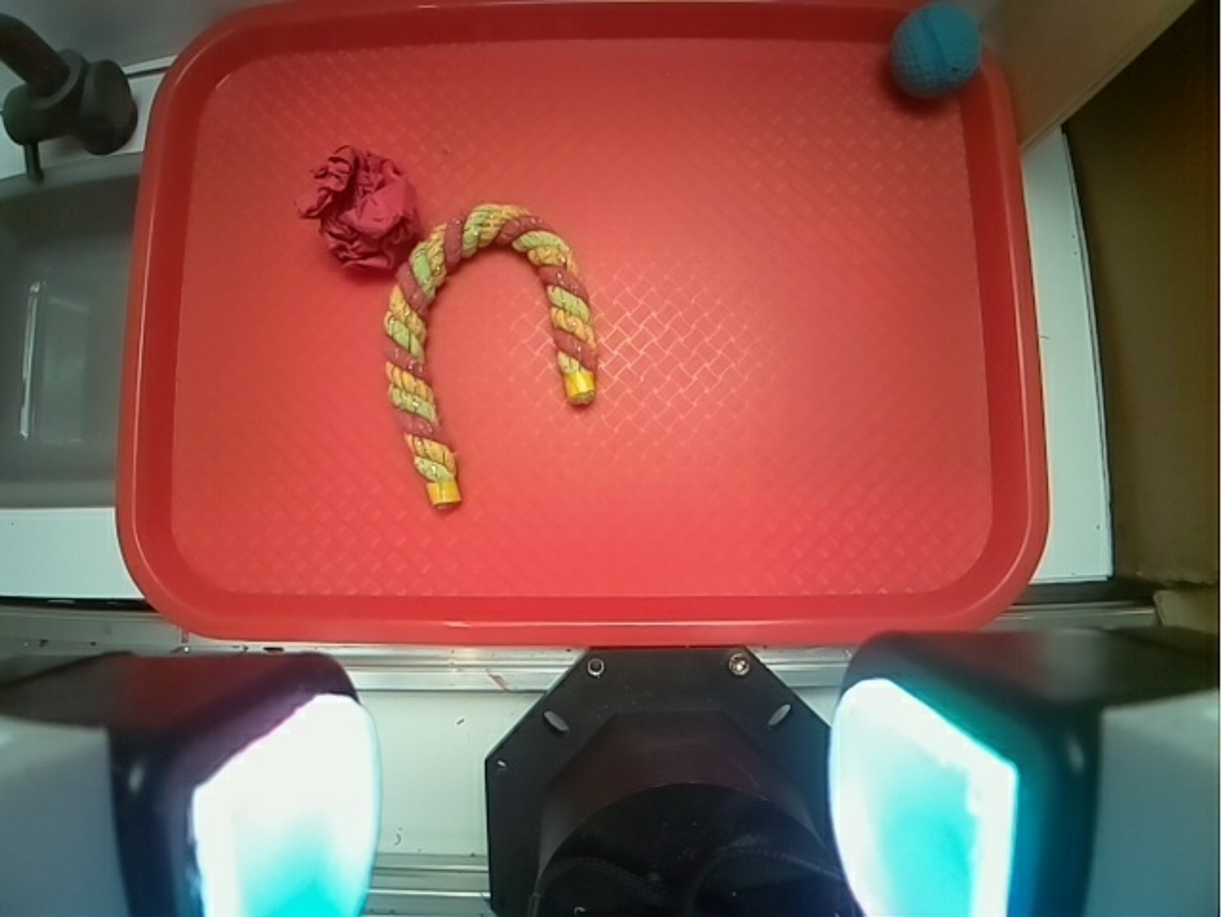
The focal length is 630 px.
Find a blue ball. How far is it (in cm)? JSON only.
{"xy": [940, 46], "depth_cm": 25.9}
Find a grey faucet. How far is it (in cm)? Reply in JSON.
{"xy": [56, 96], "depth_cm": 26.8}
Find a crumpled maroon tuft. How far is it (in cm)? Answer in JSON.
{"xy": [359, 207], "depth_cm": 25.6}
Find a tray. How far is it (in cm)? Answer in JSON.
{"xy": [800, 575], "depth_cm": 27.3}
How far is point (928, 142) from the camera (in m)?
0.286
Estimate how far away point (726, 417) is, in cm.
27.9
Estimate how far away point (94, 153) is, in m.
0.302
